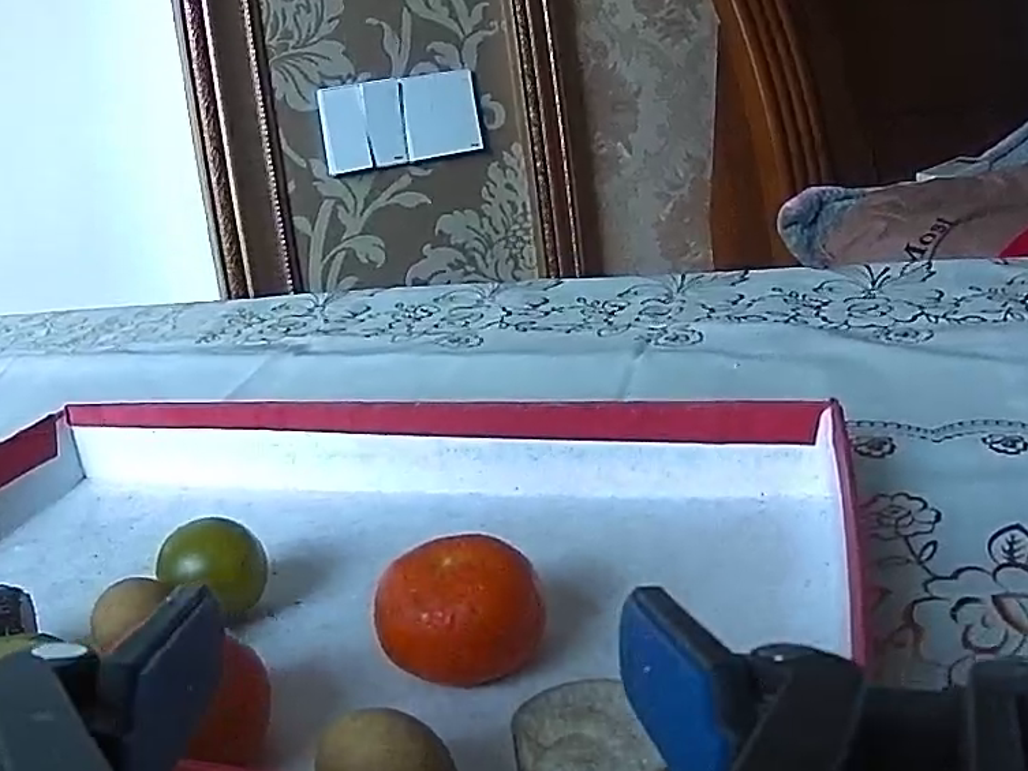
<question>If the orange at (462,616) is struck on the side facing toward the green fruit at (212,549), which way does it get knocked from the camera's view, left or right?</question>
<answer>right</answer>
<question>If the arm was aimed at the green fruit at (212,549) but stopped at the orange at (462,616), on which side of its target did it miss, left or right?</question>
<answer>right</answer>
